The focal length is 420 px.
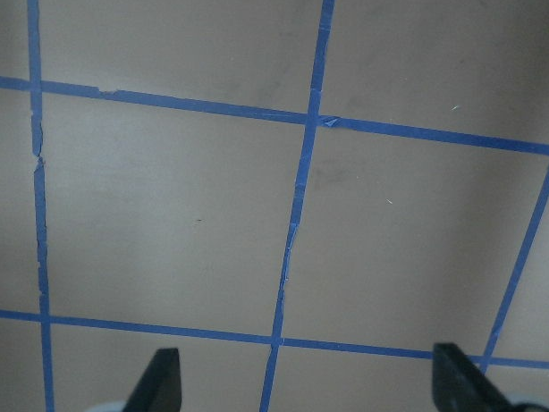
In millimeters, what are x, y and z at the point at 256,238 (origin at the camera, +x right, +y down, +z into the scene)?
(-18, 32, 408)

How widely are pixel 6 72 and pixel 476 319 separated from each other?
20.15 inches

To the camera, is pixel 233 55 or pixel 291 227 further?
pixel 291 227

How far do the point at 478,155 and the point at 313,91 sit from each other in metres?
0.167

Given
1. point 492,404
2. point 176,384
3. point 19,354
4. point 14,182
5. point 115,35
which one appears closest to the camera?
point 492,404

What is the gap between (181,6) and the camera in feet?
1.118

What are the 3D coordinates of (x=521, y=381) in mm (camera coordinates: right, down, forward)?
(281, 200, 471)

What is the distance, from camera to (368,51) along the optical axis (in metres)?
0.356

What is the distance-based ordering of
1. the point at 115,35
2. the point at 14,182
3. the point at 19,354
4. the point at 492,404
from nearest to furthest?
the point at 492,404 → the point at 115,35 → the point at 14,182 → the point at 19,354

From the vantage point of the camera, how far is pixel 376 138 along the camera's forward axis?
14.94 inches

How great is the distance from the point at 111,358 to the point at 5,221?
179mm

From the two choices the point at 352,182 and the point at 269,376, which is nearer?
the point at 352,182

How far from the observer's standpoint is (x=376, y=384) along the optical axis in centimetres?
46.8

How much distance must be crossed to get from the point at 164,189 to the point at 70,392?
0.267m

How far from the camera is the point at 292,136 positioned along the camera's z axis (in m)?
0.377

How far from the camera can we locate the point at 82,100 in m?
0.362

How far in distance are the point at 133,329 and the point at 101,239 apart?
105 mm

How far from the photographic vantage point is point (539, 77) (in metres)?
0.366

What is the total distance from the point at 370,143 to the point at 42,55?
11.61 inches

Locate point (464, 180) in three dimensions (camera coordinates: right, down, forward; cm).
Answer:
(18.0, -2.4, 39.5)

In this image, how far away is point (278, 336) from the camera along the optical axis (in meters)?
0.444

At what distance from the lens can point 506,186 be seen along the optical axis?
1.304ft

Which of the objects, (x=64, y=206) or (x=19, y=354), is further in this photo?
(x=19, y=354)
